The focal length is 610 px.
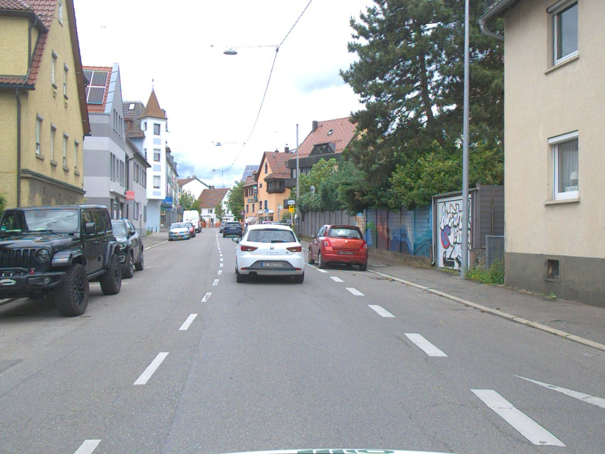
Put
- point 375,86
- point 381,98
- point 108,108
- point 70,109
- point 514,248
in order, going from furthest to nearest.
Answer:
point 108,108, point 70,109, point 381,98, point 375,86, point 514,248

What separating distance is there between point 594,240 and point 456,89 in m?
11.8

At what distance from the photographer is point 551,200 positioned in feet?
44.5

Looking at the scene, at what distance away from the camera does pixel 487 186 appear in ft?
58.8

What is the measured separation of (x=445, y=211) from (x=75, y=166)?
59.6 feet

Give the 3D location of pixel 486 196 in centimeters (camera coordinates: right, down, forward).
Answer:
(545, -84, 1795)

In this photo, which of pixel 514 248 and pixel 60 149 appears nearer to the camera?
pixel 514 248

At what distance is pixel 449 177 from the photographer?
20.8 meters

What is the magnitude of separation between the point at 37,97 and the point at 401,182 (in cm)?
1386

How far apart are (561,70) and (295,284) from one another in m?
7.75

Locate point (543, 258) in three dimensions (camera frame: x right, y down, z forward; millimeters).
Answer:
(5530, 699, 13909)

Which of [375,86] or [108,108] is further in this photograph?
[108,108]

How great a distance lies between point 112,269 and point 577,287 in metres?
9.88

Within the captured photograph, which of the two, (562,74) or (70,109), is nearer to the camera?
(562,74)

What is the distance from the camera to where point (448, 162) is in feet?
68.9

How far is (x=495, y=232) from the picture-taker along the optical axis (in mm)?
17910

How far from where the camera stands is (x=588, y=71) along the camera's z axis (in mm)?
12280

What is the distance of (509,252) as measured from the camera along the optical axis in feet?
51.1

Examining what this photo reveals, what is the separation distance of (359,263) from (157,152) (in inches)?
2245

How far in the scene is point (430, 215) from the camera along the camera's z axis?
70.1 feet

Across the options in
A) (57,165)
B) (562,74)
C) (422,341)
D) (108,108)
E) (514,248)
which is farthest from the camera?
(108,108)

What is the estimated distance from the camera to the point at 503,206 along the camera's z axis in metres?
18.1

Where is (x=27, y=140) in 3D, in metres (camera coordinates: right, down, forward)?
(-9.79, -2.92, 21.89)
